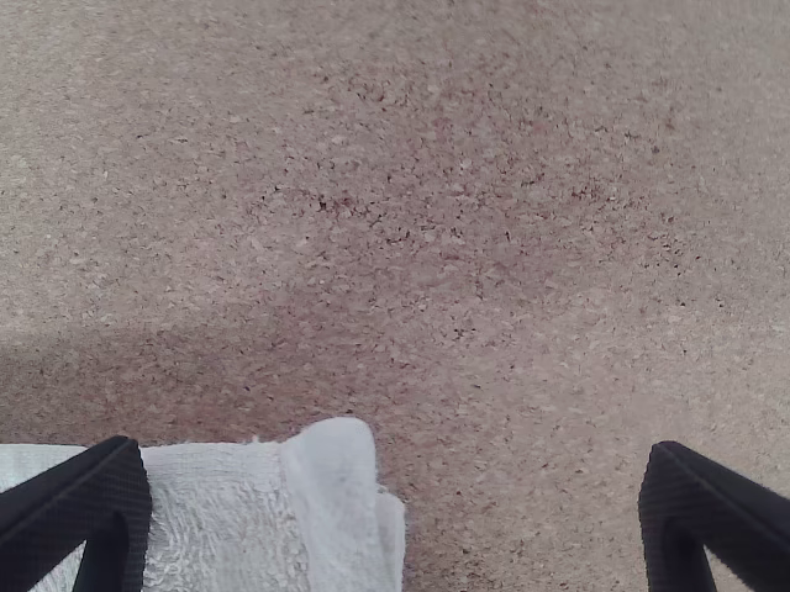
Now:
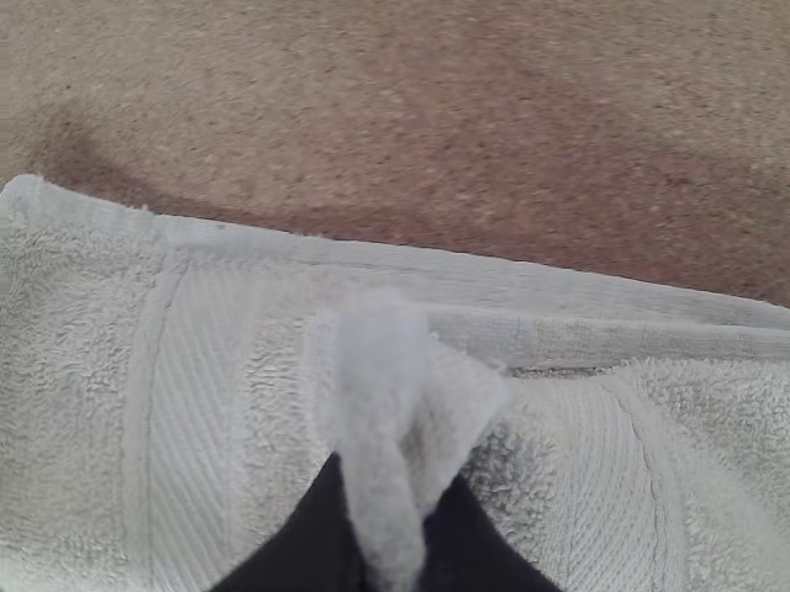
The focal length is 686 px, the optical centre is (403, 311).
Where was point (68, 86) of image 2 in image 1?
out of view
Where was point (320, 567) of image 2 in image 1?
on the gripper
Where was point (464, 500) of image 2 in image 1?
on the gripper
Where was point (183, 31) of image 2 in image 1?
out of view
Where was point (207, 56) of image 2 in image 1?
out of view
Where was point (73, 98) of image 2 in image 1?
out of view
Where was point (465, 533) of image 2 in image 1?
on the gripper
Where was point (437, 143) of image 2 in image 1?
[48, 207]
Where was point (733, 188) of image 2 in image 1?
[420, 199]
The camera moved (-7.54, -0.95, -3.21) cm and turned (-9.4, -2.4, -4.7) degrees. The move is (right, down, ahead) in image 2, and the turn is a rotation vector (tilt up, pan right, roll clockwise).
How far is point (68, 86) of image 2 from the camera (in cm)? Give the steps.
Same point in image 1: out of view, so can't triangulate
Depth by eye ≈ 15.0 cm
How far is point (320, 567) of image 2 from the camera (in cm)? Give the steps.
Same point in image 1: it moves with the camera, so can't triangulate
Depth by eye ≈ 5.7 cm
